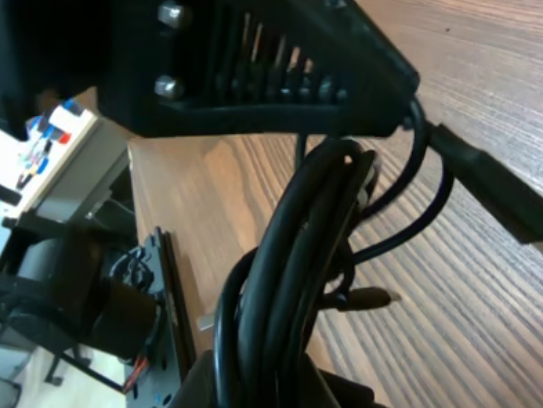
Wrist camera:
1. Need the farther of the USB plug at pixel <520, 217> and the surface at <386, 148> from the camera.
the surface at <386, 148>
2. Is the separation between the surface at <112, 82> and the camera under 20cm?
yes
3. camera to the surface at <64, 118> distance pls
189.0cm
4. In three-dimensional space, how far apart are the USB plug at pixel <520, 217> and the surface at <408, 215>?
19.6cm
